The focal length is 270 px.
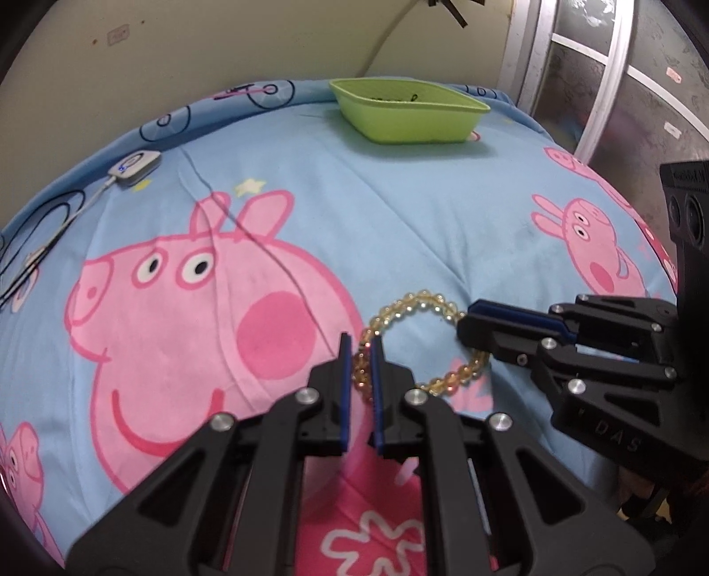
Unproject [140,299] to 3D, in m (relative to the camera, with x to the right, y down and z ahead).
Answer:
(-0.142, 0.012, 0.138)

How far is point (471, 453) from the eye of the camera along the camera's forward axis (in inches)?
2.58

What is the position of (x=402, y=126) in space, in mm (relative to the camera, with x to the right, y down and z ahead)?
(46, -160, 246)

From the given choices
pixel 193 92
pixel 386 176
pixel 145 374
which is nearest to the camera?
pixel 145 374

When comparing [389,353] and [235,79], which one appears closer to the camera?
[389,353]

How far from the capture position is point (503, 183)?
0.237m

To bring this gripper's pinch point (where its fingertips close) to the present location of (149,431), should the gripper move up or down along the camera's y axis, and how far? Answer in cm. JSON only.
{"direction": "down", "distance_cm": 4.0}

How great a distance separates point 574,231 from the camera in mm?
202

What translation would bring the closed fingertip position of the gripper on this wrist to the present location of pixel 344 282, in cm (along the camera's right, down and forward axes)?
(-0.7, -3.4, 2.3)

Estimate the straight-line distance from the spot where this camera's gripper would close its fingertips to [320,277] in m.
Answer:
0.049

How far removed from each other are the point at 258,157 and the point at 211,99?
6.37 inches

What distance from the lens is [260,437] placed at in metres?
0.060

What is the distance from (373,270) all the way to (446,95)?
339 millimetres

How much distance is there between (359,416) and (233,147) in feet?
0.968

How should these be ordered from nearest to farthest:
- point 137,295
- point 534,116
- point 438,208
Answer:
point 137,295 → point 438,208 → point 534,116

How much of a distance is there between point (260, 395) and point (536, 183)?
0.327 metres

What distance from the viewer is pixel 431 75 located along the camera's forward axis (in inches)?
16.25

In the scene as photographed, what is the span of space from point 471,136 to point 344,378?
1.181 feet

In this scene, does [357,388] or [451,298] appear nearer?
[357,388]

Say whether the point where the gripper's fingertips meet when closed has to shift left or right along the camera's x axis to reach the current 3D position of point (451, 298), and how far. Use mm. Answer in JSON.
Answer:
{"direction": "right", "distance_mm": 53}

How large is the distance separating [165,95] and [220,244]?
0.305 m

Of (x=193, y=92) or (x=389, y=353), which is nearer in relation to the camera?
(x=389, y=353)

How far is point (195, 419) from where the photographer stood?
10.1cm

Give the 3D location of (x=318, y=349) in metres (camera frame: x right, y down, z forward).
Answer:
(-0.019, 0.033, 0.129)

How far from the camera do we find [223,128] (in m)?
0.294

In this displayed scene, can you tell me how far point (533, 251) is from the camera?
0.179 metres

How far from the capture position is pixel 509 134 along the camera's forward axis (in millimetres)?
348
